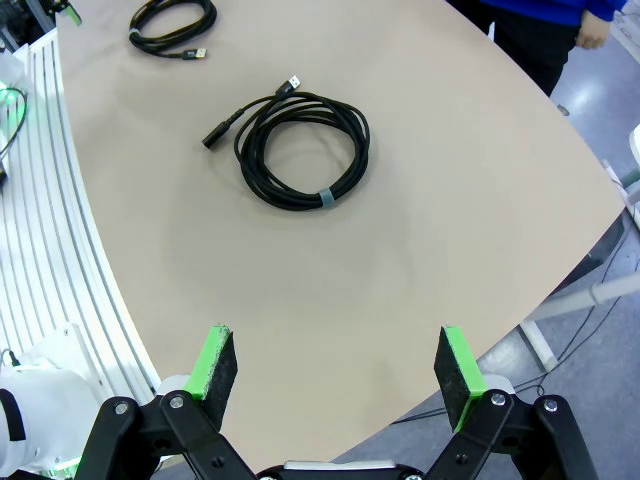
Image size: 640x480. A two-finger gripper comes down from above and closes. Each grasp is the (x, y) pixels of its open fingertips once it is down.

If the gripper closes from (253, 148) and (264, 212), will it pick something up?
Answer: No

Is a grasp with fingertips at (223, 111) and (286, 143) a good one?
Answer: Yes

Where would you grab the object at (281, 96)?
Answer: [[243, 102], [284, 134]]

